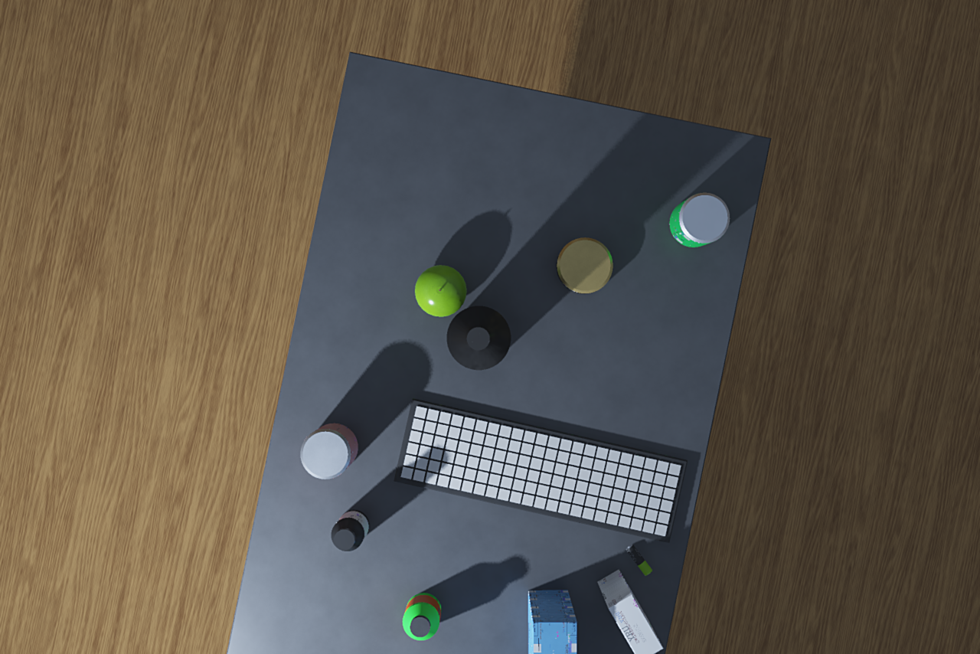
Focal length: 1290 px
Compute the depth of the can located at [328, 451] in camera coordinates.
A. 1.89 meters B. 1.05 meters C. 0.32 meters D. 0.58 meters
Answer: A
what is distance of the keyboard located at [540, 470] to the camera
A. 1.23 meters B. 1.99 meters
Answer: B
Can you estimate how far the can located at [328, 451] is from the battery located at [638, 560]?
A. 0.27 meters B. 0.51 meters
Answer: B
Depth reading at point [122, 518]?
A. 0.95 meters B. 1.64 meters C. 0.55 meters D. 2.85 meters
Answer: D
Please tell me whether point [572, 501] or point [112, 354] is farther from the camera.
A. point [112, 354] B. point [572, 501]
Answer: A
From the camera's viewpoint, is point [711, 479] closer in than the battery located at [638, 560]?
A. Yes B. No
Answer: B
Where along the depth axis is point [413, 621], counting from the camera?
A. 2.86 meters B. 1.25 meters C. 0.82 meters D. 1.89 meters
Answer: D
